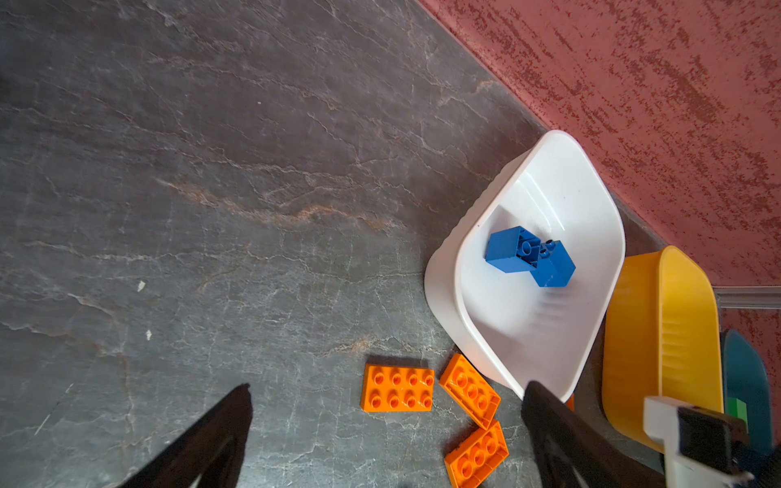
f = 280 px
For someone facing the lens head-on, which arm, right or left, would have to reach across their body to touch the blue brick at (554, 270)?
right
To hold on to the part of the white tub at (524, 329) with a single half-width crop, which side should I cut away, left or right?
left
Asked which side of the orange brick at (397, 388) the blue brick at (554, 270) is on, which answer would be the truth, right or left?
right
Sliding a ruler held flat across the picture from its top edge downward, which of the orange brick at (397, 388) or the blue brick at (554, 270) does the ruler reach first?
the blue brick
